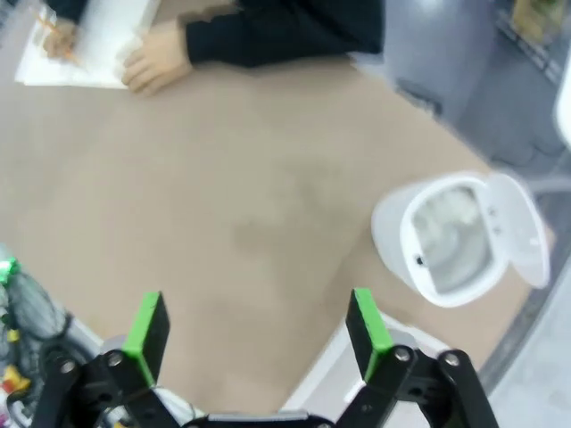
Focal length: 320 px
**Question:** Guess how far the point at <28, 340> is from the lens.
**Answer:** around 24.7 in

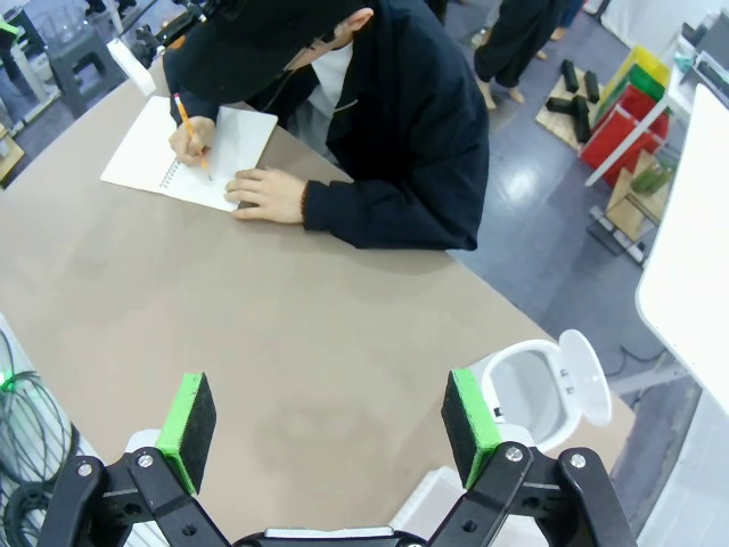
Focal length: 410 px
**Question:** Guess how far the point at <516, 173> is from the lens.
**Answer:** around 73.3 in

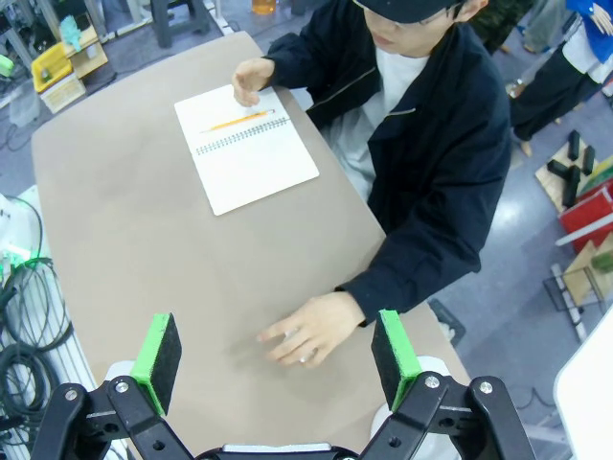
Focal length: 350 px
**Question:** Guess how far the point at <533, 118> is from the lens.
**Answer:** around 61.6 in

